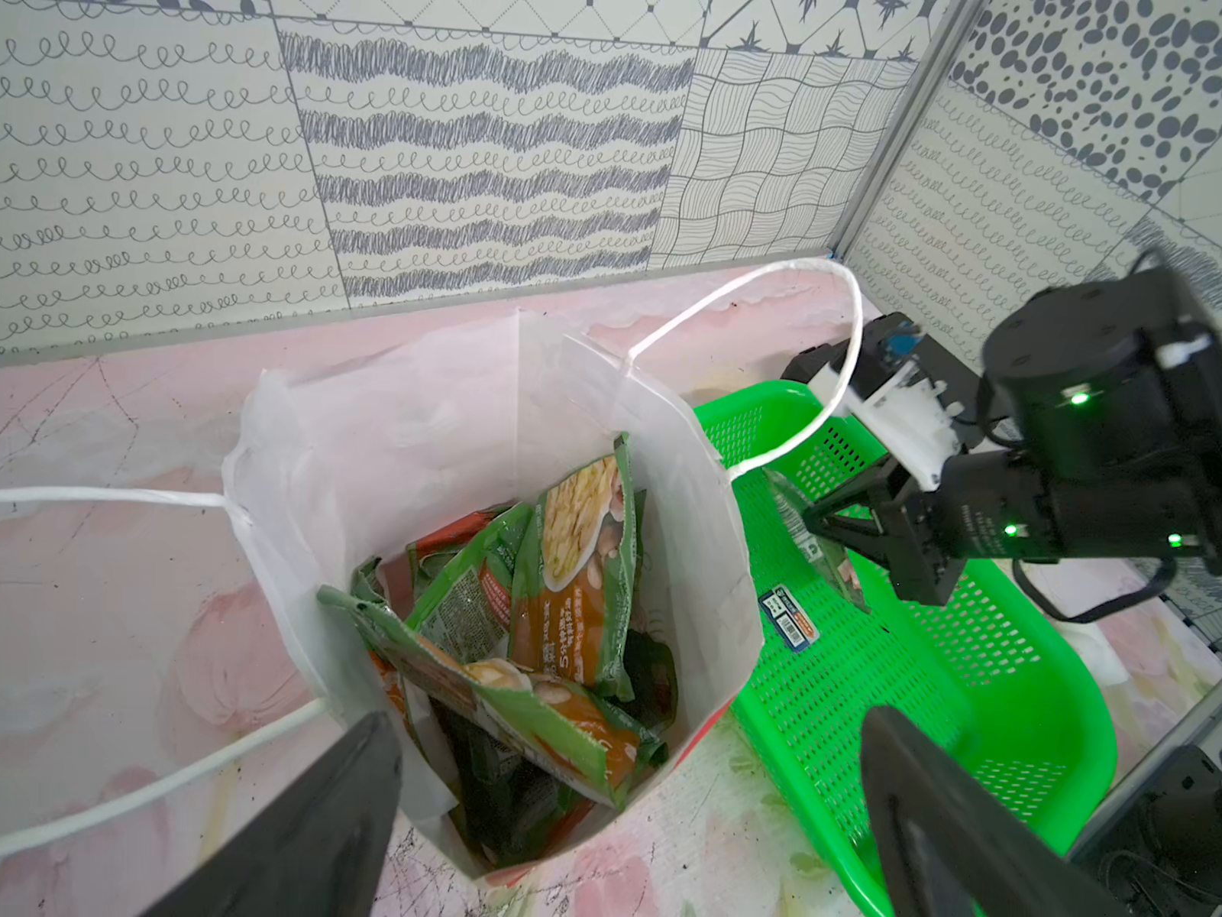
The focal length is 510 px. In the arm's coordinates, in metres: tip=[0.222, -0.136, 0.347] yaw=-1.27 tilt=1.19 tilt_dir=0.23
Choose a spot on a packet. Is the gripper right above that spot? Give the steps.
Packet: pixel (576, 555)
Spot straight below the gripper: (551, 870)
Error right in the picture ≈ -0.006 m (measured parallel to the ground, though from here the point appears right of the landing spot)
Error up in the picture ≈ 0.122 m
Picture right, in the arm's axes = (cos(yaw), sin(yaw)) = (cos(-1.27), sin(-1.27)) = (0.296, -0.955)
Picture up, in the arm's axes = (-sin(yaw), cos(yaw)) = (0.955, 0.296)
Move = error right · picture right + error up · picture up = -0.006 · (0.296, -0.955) + 0.122 · (0.955, 0.296) = (0.115, 0.042) m
Goal = tip + move = (0.222, -0.136) + (0.115, 0.042) = (0.337, -0.094) m
Distance to move = √(0.115² + 0.042²) = 0.122 m
Lined up (within 0.02 m)? 0.122 ≥ 0.02, so no
